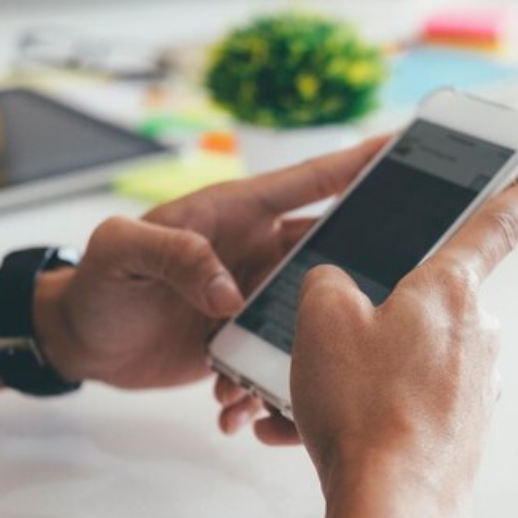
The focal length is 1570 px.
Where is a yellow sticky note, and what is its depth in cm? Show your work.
Pixel: (177, 176)
Edges: (115, 188), (243, 164)
Span in pixels = sqrt((243 - 115)**2 + (188 - 164)**2) = 130 px
Actual span ~ 7.4 cm
Depth = focal length * actual span / span in pixels = 1570 * 7.4 / 130 = 89.4 cm
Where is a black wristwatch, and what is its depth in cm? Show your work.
Pixel: (19, 322)
Edges: (23, 249), (24, 392)
Span in pixels = sqrt((24 - 23)**2 + (392 - 249)**2) = 143 px
Actual span ~ 6.3 cm
Depth = focal length * actual span / span in pixels = 1570 * 6.3 / 143 = 69.2 cm
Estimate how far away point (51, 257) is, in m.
0.71
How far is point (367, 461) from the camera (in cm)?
54.6
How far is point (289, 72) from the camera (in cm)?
81.6
